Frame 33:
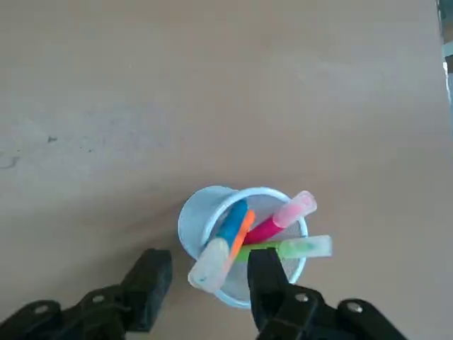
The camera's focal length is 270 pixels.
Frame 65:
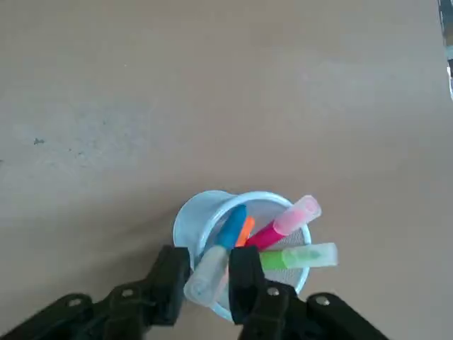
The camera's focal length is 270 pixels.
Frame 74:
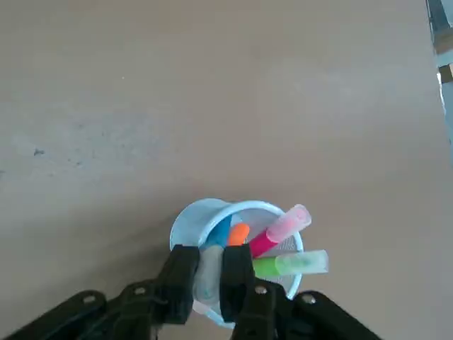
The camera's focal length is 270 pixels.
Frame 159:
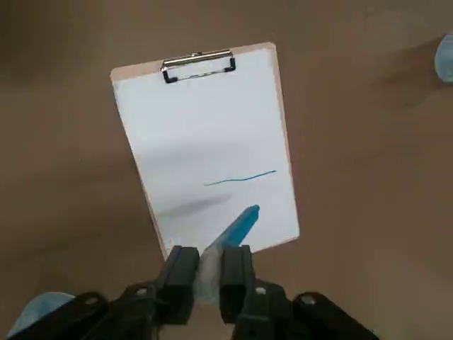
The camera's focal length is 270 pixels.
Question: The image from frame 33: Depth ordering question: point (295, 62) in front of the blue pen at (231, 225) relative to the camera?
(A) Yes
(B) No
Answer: (B)

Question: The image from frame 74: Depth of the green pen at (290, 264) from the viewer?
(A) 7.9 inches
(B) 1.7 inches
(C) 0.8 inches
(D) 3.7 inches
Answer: (A)

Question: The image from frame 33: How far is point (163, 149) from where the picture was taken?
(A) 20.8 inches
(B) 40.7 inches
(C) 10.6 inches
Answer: (C)

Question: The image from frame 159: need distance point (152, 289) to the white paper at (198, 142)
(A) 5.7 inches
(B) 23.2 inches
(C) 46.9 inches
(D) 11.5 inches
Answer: (D)

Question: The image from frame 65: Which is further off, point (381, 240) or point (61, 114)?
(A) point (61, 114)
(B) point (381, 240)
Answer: (B)

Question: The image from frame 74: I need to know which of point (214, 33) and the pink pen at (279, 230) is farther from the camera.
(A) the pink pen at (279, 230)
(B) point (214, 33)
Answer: (B)

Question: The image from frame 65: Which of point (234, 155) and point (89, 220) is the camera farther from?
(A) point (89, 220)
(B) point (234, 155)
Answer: (B)

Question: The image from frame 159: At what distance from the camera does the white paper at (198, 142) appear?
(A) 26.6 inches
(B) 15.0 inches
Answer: (B)

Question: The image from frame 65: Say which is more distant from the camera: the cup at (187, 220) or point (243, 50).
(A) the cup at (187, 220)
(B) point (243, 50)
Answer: (B)

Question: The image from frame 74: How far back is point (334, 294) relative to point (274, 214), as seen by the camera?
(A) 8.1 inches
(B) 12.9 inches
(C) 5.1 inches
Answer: (C)

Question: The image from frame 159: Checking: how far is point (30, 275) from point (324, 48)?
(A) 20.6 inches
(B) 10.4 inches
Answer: (A)

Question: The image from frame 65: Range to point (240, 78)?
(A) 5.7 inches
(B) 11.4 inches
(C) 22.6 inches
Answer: (B)

